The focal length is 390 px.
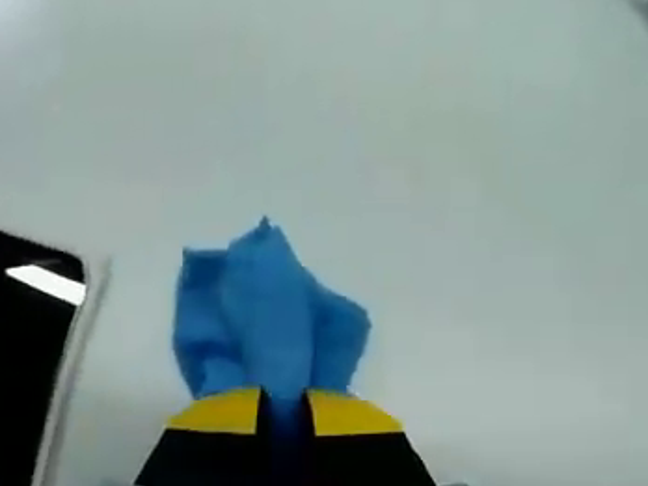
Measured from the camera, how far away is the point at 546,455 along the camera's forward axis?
0.15 m

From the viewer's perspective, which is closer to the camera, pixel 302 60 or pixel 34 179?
pixel 34 179

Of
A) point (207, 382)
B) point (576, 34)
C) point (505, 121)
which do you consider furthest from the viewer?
point (576, 34)

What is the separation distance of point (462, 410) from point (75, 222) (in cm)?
21.7

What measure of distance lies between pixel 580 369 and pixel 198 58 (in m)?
0.30

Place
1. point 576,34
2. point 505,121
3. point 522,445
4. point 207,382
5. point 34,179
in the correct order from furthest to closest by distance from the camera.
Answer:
point 576,34, point 505,121, point 34,179, point 522,445, point 207,382

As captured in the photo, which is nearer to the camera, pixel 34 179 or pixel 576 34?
pixel 34 179

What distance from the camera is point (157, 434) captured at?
14.4 cm

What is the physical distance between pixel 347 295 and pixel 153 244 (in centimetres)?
9.7

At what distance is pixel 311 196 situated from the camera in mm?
198

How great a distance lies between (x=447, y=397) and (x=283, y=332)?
0.09 meters

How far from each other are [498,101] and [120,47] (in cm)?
28.6

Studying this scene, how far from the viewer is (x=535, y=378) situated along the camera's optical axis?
0.16 m

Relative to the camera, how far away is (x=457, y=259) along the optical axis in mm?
188

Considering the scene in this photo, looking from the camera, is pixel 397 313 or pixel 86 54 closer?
pixel 397 313

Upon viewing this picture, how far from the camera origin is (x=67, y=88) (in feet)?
0.76

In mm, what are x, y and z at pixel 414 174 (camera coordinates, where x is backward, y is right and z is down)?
(-208, 50, -37)

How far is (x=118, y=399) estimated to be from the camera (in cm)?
14.8

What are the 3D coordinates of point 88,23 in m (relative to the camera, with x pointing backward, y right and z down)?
(-0.271, -0.210, -0.202)

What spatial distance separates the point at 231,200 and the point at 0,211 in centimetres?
15.3

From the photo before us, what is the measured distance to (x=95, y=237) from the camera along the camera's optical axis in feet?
0.59

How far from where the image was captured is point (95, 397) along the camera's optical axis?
147 millimetres

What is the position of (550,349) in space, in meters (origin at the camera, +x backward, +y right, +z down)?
(-0.170, 0.115, 0.054)
